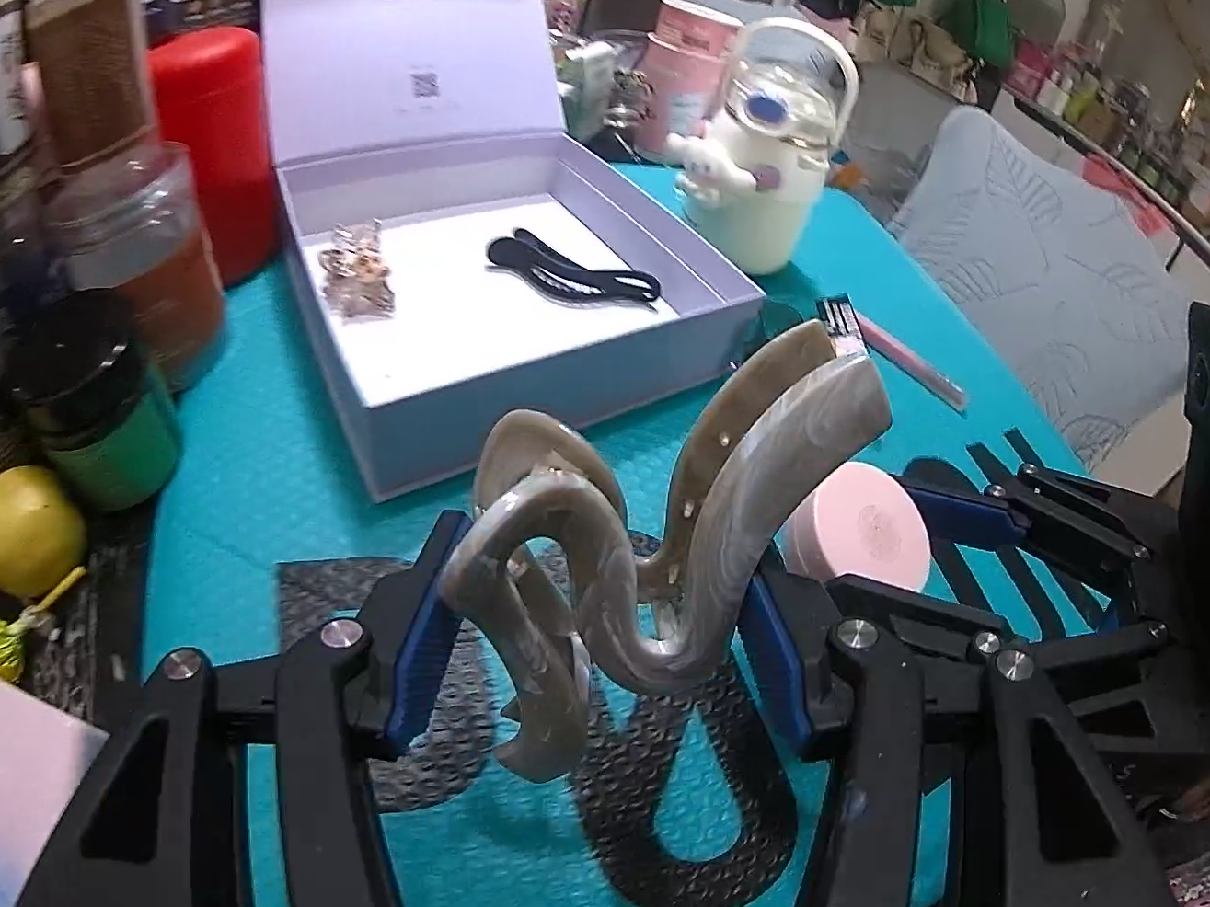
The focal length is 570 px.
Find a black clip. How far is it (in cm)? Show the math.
Pixel: (573, 279)
Endpoints: (486, 245), (649, 304)
Size in the image = √((649 − 486)² + (304 − 245)²) = 173 px
Real size ≈ 11.1 cm
Distance = focal length × real size ÷ size in the image = 570 × 11.1 ÷ 173 = 36.6 cm
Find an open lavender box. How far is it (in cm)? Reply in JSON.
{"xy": [559, 389], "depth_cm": 24.8}
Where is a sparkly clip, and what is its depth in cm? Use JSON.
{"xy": [357, 269], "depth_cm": 28.6}
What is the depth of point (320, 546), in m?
0.204
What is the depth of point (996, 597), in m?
0.246
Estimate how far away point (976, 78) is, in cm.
190.2
